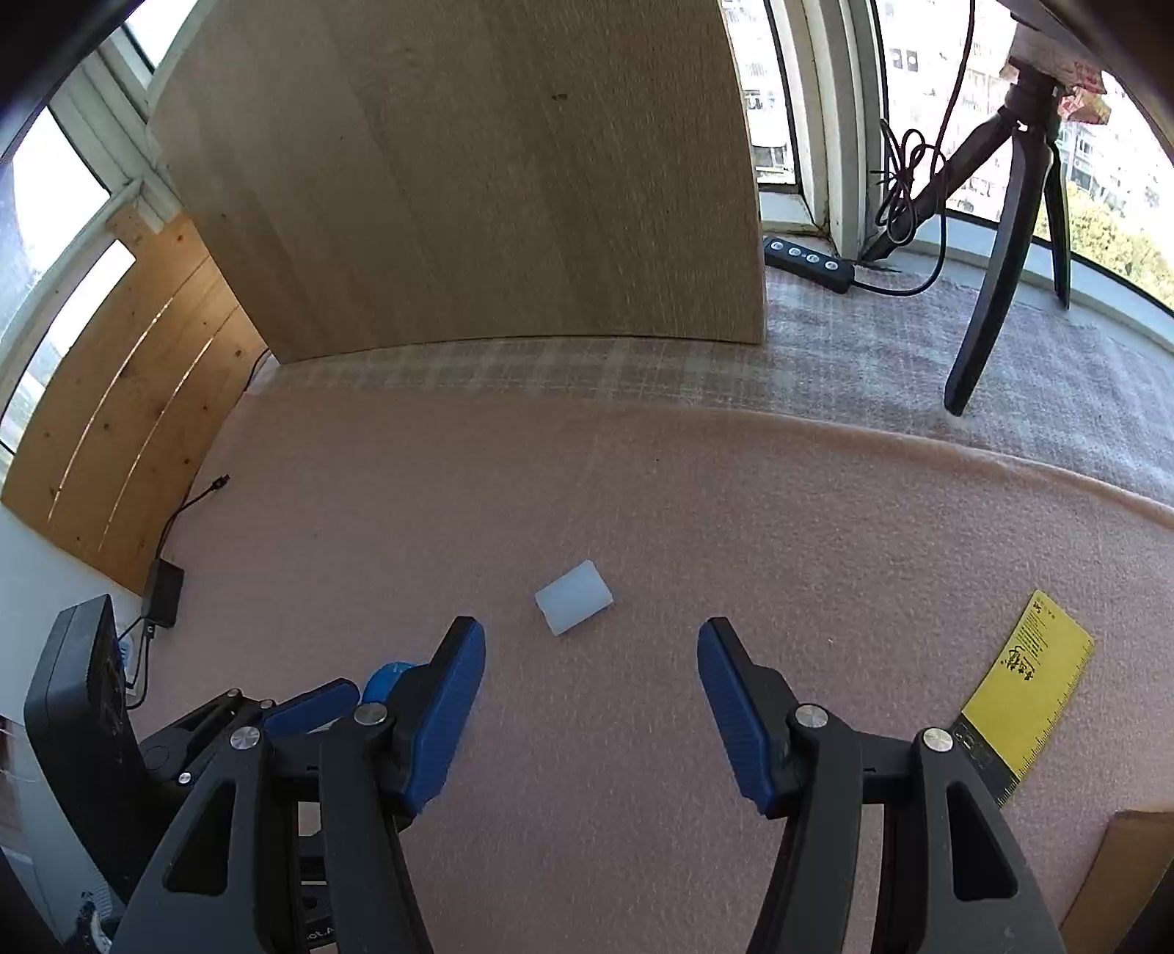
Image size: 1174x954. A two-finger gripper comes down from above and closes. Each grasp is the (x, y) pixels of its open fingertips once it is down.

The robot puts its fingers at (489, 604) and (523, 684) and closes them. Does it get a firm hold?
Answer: No

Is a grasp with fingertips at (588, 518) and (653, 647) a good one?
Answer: No

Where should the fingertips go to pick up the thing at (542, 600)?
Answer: [[558, 562], [598, 642]]

